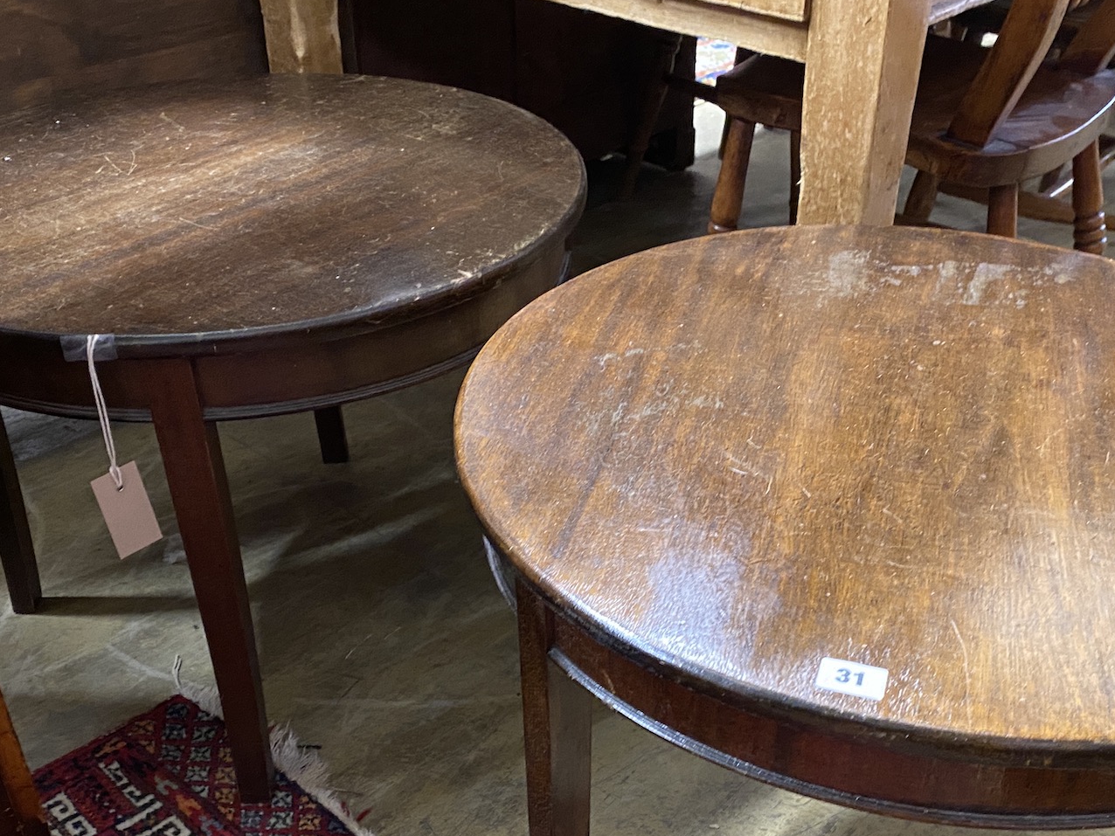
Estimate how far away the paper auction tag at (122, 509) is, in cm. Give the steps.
Endpoints: (116, 469), (146, 546)
Actual size: about 8.7 cm
Size in the image = sqrt((146 - 116)^2 + (546 - 469)^2) = 83 px
Focal length: about 1210 px
Depth = focal length * actual size / size in the image = 1210 * 8.7 / 83 = 126.8 cm
